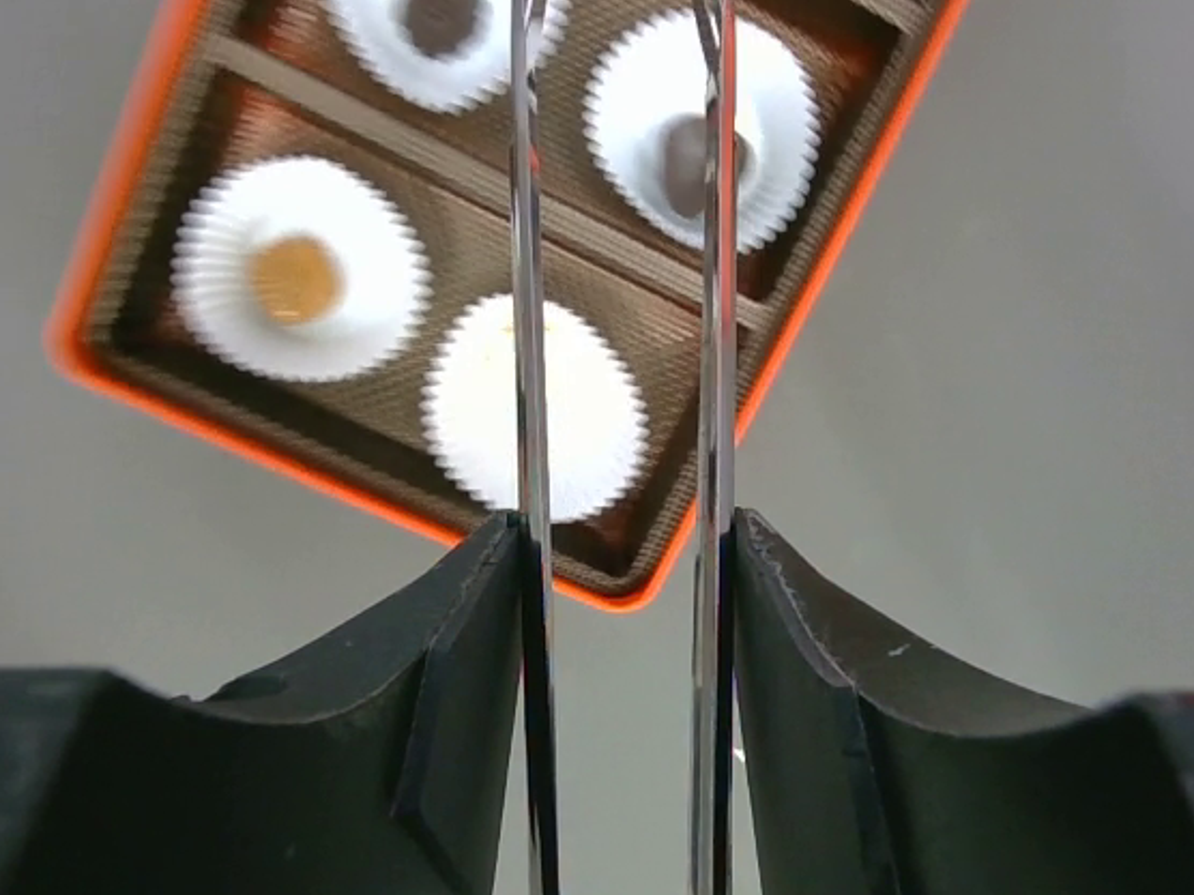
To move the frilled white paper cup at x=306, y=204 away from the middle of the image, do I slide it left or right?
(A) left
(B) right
(A)
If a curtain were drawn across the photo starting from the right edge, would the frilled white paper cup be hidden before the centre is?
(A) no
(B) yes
(A)
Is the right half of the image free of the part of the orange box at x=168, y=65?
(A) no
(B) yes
(B)
